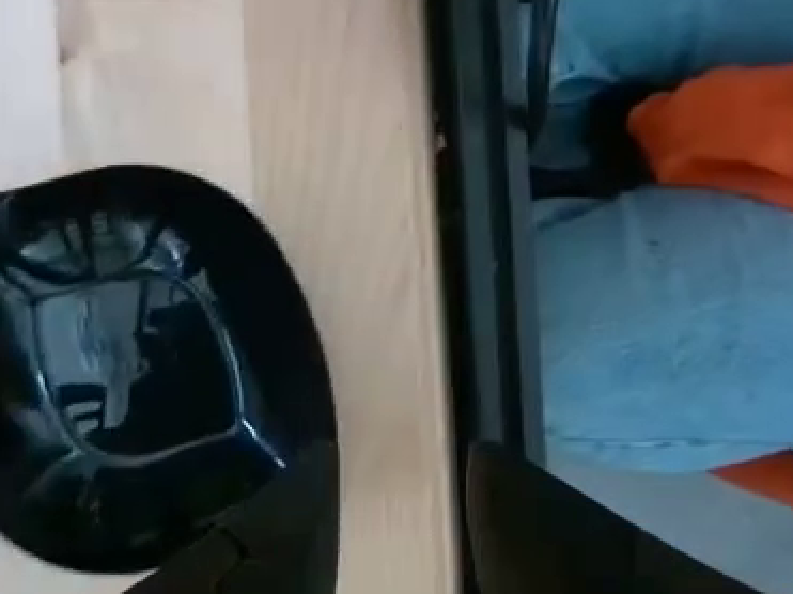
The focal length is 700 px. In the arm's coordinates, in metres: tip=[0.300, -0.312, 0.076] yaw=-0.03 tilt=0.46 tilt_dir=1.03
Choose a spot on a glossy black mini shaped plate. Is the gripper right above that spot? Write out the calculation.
Glossy black mini shaped plate: at (120, 364)
Spot straight below the gripper: (287, 436)
Gap right in the image ≈ -0.043 m
Gap up in the image ≈ 0.020 m
Image right, in the arm's axes = (cos(yaw), sin(yaw)) = (cos(-0.03), sin(-0.03)) = (1.000, -0.030)
Image up, in the arm's axes = (-sin(yaw), cos(yaw)) = (0.030, 1.000)
Move = gap right × image right + gap up × image up = -0.043 × (1.000, -0.030) + 0.020 × (0.030, 1.000) = (-0.042, 0.021) m
Goal = tip + move = (0.300, -0.312) + (-0.042, 0.021) = (0.258, -0.291) m
Distance to move = √((-0.042)² + 0.021²) = 0.047 m
Lined up (within 0.02 m)? 0.047 ≥ 0.02, so no
